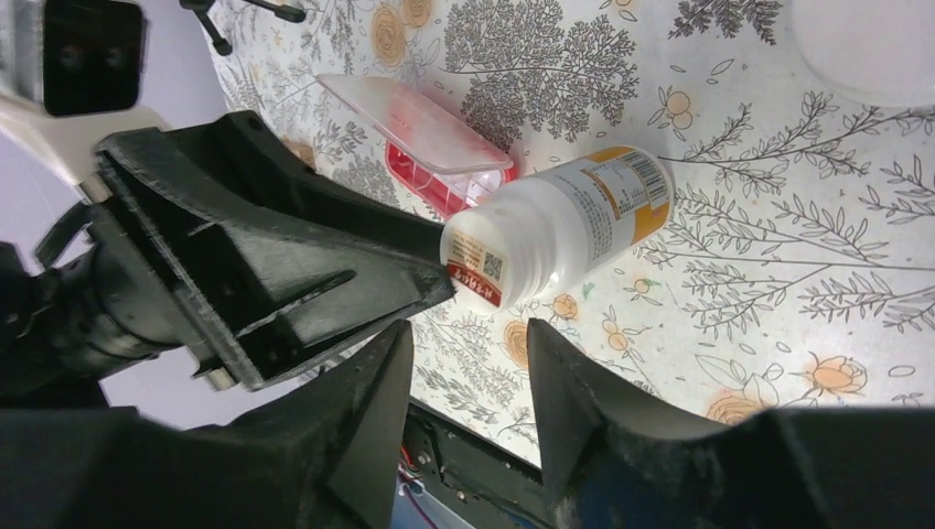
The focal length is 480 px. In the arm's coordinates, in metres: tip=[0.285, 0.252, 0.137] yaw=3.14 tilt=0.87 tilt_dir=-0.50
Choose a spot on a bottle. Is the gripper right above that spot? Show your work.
Bottle: at (559, 220)
Going straight down, the gripper lands at: (573, 270)
Offset right in the picture ≈ -0.007 m
Offset up in the picture ≈ 0.018 m
Picture right, in the arm's axes = (cos(yaw), sin(yaw)) = (cos(3.14), sin(3.14)) = (-1.000, 0.002)
Picture up, in the arm's axes = (-sin(yaw), cos(yaw)) = (-0.002, -1.000)
Move = offset right × picture right + offset up × picture up = -0.007 × (-1.000, 0.002) + 0.018 × (-0.002, -1.000) = (0.007, -0.018) m
Target = tip + move = (0.285, 0.252) + (0.007, -0.018) = (0.292, 0.234) m
Distance to move = √(0.007² + (-0.018)²) = 0.019 m
Lined up (within 0.02 m)? 0.019 < 0.02, so yes
